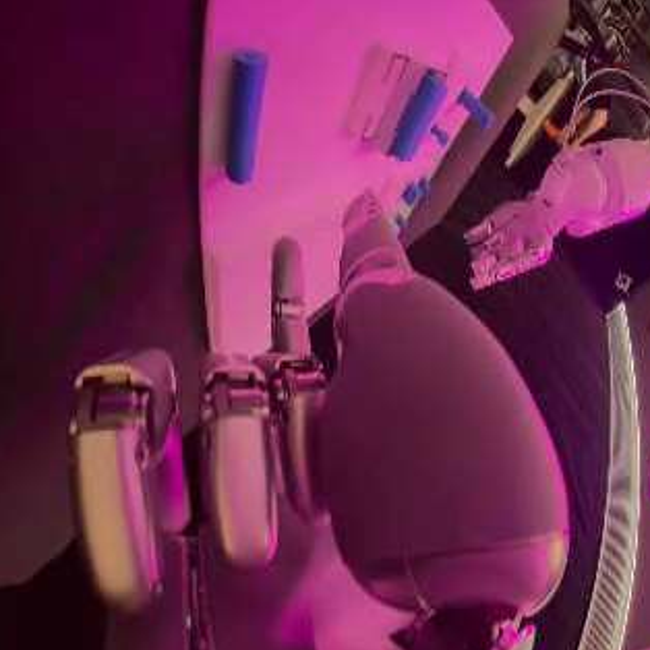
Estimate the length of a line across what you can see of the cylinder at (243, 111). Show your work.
Actual span ≈ 4.8 cm
Edges: (236, 183), (250, 51)
Span in the image = √((250 - 236)² + (183 - 51)²) = 133 px
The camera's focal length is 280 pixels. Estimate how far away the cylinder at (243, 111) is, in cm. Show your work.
Distance = focal length × actual span / span in the image = 280 × 4.8 / 133 = 10.1 cm
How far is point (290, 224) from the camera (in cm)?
21.5
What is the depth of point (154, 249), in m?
0.13
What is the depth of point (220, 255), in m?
0.17
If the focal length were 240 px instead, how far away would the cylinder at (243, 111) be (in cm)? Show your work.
Distance = focal length × actual span / span in the image = 240 × 4.8 / 133 = 8.7 cm
